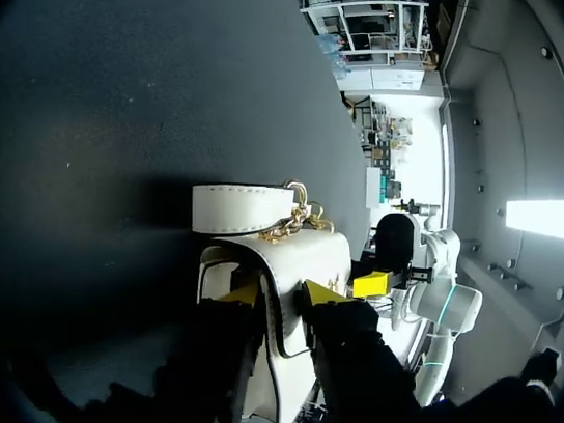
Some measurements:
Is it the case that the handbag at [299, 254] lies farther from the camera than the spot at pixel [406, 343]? No
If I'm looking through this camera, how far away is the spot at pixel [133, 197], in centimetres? 7.7
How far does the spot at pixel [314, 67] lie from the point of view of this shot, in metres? 0.289
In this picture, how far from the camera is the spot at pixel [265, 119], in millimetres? 172
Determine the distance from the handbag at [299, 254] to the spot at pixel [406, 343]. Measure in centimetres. 596.7
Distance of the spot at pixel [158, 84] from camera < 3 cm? No
